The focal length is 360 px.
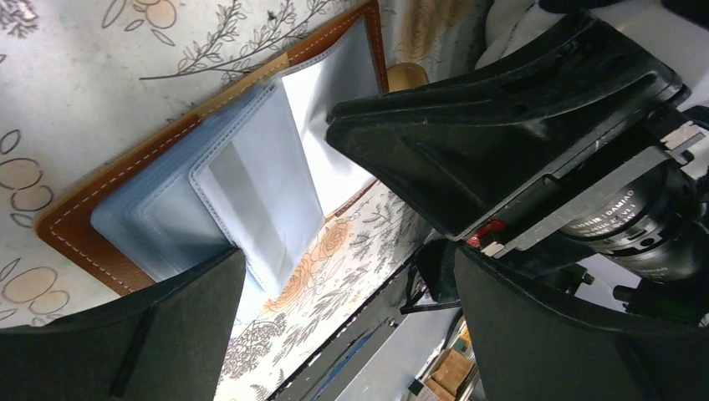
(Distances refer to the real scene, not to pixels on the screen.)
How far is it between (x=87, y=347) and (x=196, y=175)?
0.214 feet

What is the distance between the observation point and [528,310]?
86mm

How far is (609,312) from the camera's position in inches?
3.06

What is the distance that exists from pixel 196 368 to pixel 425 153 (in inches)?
4.60

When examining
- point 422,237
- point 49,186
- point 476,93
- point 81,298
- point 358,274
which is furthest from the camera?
point 422,237

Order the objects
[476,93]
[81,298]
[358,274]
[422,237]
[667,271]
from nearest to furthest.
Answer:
[81,298] → [476,93] → [667,271] → [358,274] → [422,237]

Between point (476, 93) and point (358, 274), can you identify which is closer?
point (476, 93)

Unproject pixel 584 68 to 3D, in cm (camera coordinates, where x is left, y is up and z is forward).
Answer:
(-8.4, 5.0, 13.1)

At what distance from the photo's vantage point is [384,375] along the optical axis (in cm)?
53.2

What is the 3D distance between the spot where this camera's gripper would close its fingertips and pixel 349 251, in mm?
121

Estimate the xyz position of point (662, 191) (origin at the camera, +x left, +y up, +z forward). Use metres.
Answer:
(-0.134, 0.006, 0.156)

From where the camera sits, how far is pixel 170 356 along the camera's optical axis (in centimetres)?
8.7

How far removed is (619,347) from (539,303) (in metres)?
0.027

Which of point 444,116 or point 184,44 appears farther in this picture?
point 444,116

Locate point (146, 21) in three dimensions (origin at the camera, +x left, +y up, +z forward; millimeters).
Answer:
(60, 52, 101)

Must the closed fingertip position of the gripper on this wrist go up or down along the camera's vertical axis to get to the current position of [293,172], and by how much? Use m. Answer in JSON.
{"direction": "up", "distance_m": 0.033}

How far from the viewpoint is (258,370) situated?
0.241 metres

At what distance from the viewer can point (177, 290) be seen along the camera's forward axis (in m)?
0.093

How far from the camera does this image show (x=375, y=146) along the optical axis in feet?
0.528

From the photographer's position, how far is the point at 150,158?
11.8 centimetres

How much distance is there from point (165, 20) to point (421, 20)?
0.148 m

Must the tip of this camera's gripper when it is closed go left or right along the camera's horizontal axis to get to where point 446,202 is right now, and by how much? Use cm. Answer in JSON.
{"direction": "right", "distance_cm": 4.5}

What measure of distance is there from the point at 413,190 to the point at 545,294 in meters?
0.089

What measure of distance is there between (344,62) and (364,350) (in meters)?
0.322

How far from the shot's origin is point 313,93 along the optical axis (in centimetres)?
16.5

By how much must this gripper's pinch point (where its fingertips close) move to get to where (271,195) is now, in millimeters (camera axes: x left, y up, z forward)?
(33, 23, 2)

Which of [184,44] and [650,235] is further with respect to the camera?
[650,235]
